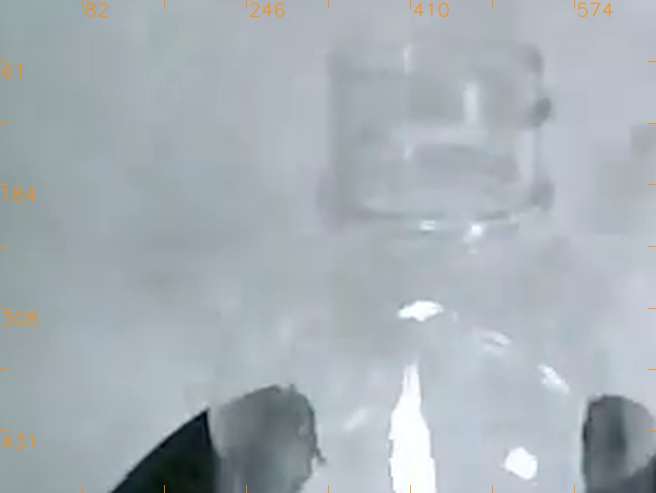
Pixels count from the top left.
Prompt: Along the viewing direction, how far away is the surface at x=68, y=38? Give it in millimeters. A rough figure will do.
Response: 186 millimetres

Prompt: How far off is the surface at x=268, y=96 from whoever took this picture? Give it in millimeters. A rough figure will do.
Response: 185 millimetres

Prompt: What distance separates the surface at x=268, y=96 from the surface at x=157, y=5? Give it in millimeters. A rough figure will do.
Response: 23 millimetres

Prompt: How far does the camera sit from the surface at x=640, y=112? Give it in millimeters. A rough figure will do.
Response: 181 millimetres

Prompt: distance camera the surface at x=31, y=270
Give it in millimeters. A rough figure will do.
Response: 202 millimetres

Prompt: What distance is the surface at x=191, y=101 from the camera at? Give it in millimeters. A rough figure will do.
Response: 187 millimetres

